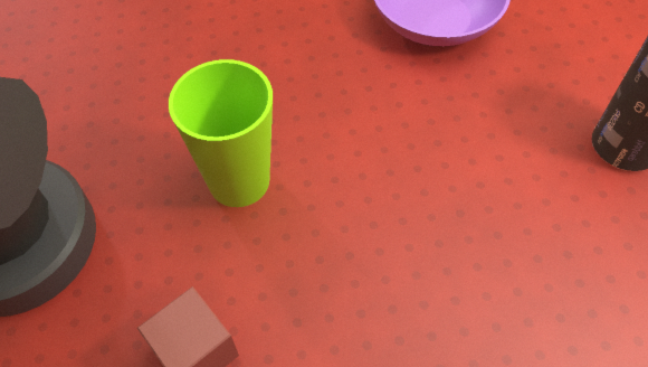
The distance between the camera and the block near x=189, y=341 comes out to 40 cm.
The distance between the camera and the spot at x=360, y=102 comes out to 56 cm.
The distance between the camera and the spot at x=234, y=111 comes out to 48 cm.
